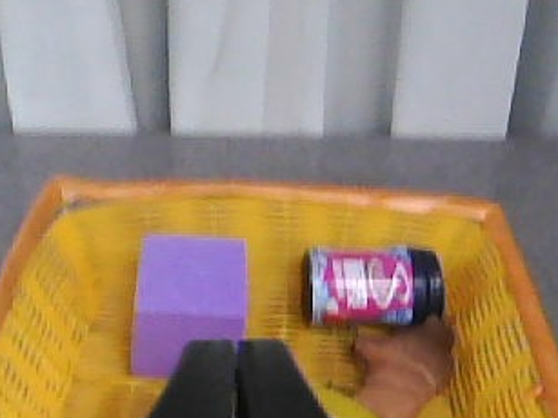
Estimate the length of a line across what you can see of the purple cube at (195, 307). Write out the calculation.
True size ~ 5.9 cm
Opposite edges: (135, 303), (245, 311)
Size in the image = sqrt((245 - 135)**2 + (311 - 303)**2) = 110 px
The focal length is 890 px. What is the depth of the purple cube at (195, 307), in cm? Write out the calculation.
Distance from the camera = focal length * true size / size in the image = 890 * 5.9 / 110 = 47.7 cm
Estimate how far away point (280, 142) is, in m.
0.718
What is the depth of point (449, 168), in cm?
69.5
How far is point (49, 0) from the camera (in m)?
0.670
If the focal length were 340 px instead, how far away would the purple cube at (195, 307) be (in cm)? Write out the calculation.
Distance from the camera = focal length * true size / size in the image = 340 * 5.9 / 110 = 18.2 cm
